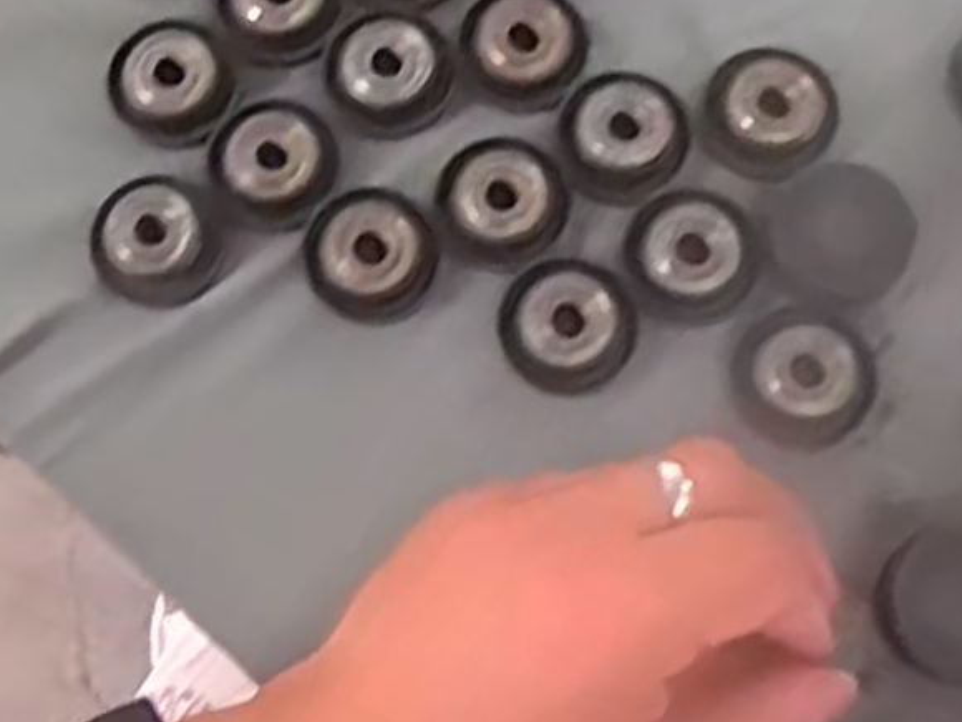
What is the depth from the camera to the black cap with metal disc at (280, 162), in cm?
31.0
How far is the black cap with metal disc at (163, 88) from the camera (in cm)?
31.6
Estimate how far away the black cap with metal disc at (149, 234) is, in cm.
30.7
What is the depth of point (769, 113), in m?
0.303
